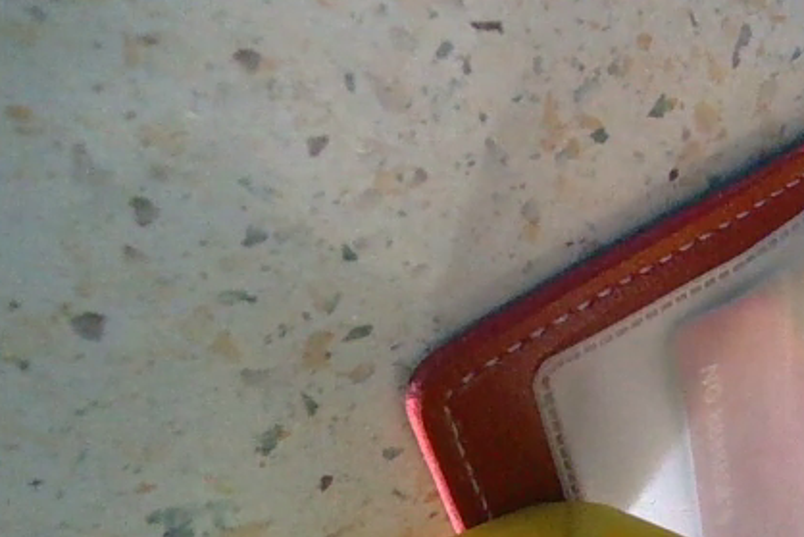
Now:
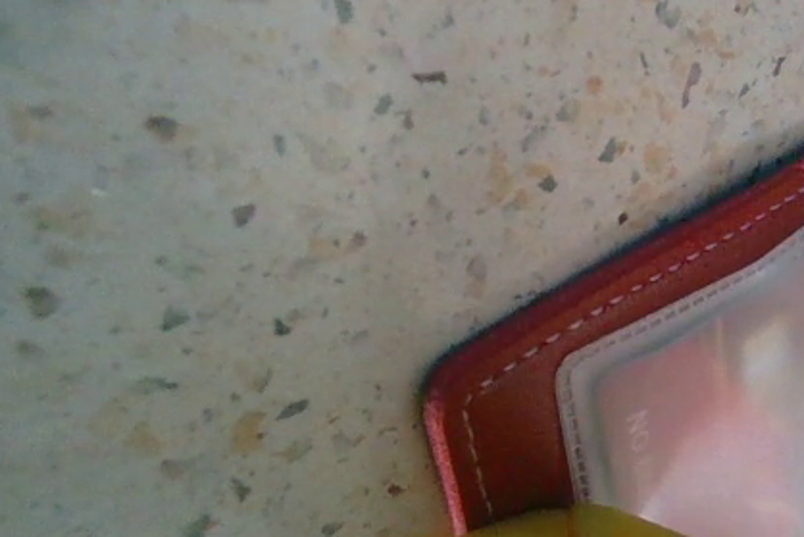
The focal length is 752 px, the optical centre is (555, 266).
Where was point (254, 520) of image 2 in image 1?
[322, 436]
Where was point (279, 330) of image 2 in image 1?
[347, 256]
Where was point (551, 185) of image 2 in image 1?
[602, 137]
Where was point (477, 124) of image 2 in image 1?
[532, 72]
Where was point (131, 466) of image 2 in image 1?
[215, 371]
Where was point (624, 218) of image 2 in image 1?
[674, 175]
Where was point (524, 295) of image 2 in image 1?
[576, 242]
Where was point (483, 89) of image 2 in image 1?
[537, 39]
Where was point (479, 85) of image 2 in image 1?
[534, 35]
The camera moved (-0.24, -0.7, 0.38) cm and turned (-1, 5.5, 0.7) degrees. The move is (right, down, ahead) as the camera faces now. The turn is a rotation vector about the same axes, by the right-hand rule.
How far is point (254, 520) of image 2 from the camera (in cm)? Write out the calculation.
In image 1: (322, 436)
Lens distortion: small
Without the rotation = (322, 436) rotated by (1, -5.5, -0.7) degrees = (243, 431)
Parallax in y = 431 - 520 = -89 px
Pixels from centre = 431 - 266 = 165 px
Depth = (focal length * move down - pixels from centre * move ahead) / parallax = (752 * (-0.7) - 165 * 0.38) / (-89) = (-526.4 - 62.7) / (-89) = -589.1 / (-89) = 6.6 cm
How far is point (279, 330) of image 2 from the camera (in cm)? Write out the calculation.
In image 1: (347, 256)
Lens distortion: small
Without the rotation = (347, 256) rotated by (1, -5.5, -0.7) degrees = (267, 245)
Parallax in y = 245 - 330 = -85 px
Pixels from centre = 245 - 266 = -21 px
Depth = (focal length * move down - pixels from centre * move ahead) / parallax = (752 * (-0.7) - (-21) * 0.38) / (-85) = (-526.4 - (-7.98)) / (-85) = -518.42 / (-85) = 6.1 cm
